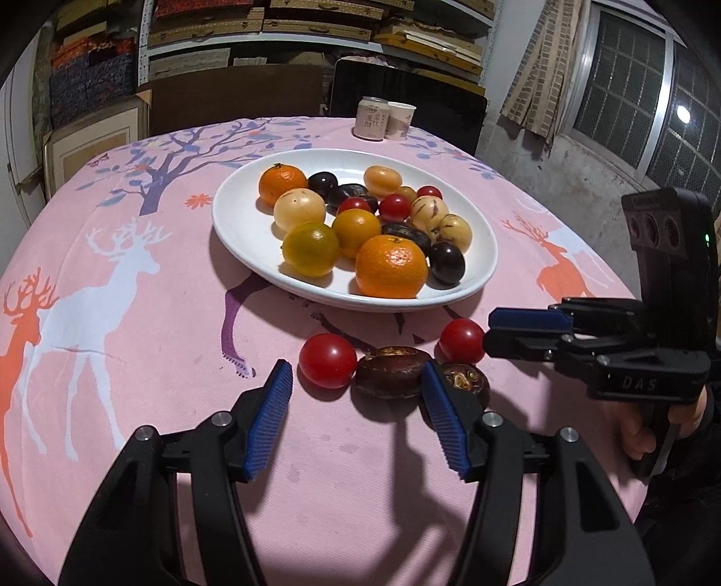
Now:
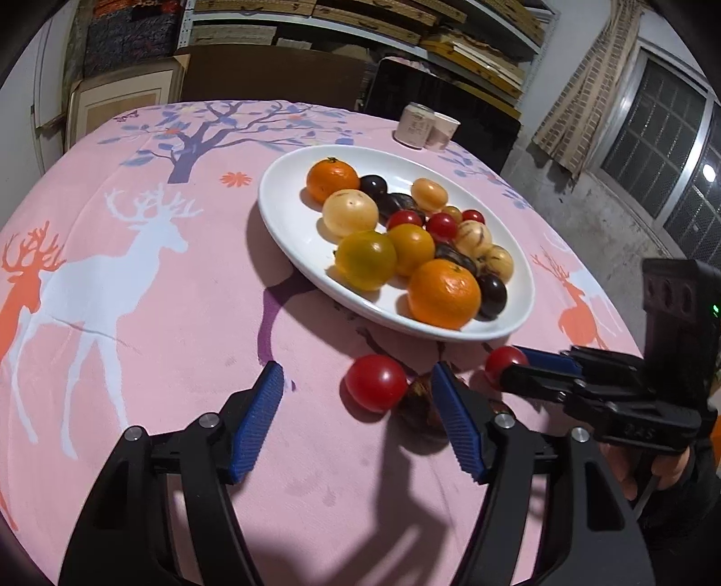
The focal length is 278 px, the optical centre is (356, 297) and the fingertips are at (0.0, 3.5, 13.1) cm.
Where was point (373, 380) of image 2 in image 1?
[322, 357]
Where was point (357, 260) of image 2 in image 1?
[299, 250]
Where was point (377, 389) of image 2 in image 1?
[325, 365]
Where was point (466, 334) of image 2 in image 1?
[420, 301]
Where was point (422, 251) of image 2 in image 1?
[366, 231]
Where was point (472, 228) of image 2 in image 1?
[425, 202]
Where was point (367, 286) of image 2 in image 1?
[316, 273]
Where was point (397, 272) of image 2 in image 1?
[345, 256]
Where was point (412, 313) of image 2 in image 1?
[361, 290]
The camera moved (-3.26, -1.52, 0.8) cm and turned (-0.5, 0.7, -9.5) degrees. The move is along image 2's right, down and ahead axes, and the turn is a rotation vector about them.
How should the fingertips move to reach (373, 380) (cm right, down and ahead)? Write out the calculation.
In image 1: (322, 357)
Lens distortion: small
With the camera's turn undone = (322, 357) rotated by (0.5, -0.7, 9.5) degrees = (309, 348)
Disparity in x = 309 - 373 = -64 px
Pixels from centre = 309 - 356 = -47 px
Depth = (focal length * move right - pixels from centre * move ahead) / disparity = (278 * (-3.26) - (-47) * 0.8) / (-64) = (-906.28 - (-37.6)) / (-64) = -868.68 / (-64) = 13.6 cm
Right of the camera: about 0.9 cm
Down from the camera: about 4.2 cm
From the fingertips = (right, down, depth) - fingertips = (0.9, 4.2, 13.6) - (0.0, 3.5, 13.1) = (0.9, 0.7, 0.5) cm
If I closed now, would that point be between the fingertips? yes
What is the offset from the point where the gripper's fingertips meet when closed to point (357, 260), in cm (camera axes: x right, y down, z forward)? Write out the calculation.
In image 1: (299, 250)
Lens distortion: small
With the camera's turn undone = (299, 250) rotated by (0.5, -0.7, 9.5) degrees = (304, 238)
Disparity in x = 304 - 357 = -53 px
Pixels from centre = 304 - 356 = -52 px
Depth = (focal length * move right - pixels from centre * move ahead) / disparity = (278 * (-3.26) - (-52) * 0.8) / (-53) = (-906.28 - (-41.6)) / (-53) = -864.68 / (-53) = 16.3 cm
Right of the camera = (x - centre x) * depth / focal length = (357 - 356) * 16.3 / 278 = 0.1 cm
Down from the camera = (y - centre y) * depth / focal length = (260 - 297) * 16.3 / 278 = -2.2 cm
From the fingertips = (right, down, depth) - fingertips = (0.1, -2.2, 16.3) - (0.0, 3.5, 13.1) = (0.1, -5.7, 3.2) cm
If I closed now, would that point be between the fingertips? no
